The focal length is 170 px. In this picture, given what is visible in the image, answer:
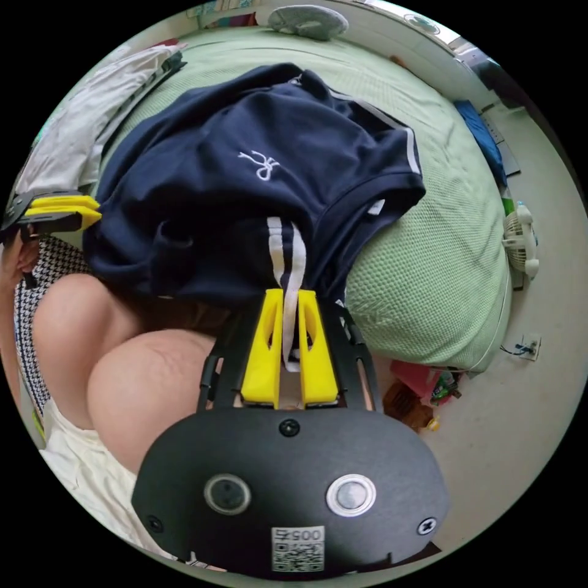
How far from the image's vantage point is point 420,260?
0.689 feet

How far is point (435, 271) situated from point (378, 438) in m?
0.283

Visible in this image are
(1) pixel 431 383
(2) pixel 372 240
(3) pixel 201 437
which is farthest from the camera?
(1) pixel 431 383

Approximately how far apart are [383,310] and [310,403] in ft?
0.631

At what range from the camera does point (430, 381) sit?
0.535 m

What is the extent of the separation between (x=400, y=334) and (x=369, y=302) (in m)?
0.098

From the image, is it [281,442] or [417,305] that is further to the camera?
[417,305]

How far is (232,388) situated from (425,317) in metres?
0.290

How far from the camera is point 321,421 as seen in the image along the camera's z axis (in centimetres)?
4.6

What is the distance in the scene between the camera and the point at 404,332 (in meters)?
0.236

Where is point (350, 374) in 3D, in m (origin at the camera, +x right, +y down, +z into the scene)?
(0.023, 0.033, 0.067)

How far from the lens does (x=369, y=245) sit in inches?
7.41

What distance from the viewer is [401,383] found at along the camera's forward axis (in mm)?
787

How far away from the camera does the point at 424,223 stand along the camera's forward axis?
0.682 ft

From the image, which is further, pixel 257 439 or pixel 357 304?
pixel 357 304

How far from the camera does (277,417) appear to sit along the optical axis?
0.047 meters

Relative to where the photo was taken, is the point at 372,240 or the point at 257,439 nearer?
the point at 257,439

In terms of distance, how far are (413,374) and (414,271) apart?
704 mm

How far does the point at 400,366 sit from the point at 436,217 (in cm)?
78.8

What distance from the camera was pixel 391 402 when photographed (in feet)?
2.524

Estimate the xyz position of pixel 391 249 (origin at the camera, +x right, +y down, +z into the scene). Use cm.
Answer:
(12.4, -6.0, 19.6)

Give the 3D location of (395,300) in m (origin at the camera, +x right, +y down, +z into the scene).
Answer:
(0.136, 0.006, 0.210)

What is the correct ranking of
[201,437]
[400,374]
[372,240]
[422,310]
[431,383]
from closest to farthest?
1. [201,437]
2. [372,240]
3. [422,310]
4. [431,383]
5. [400,374]
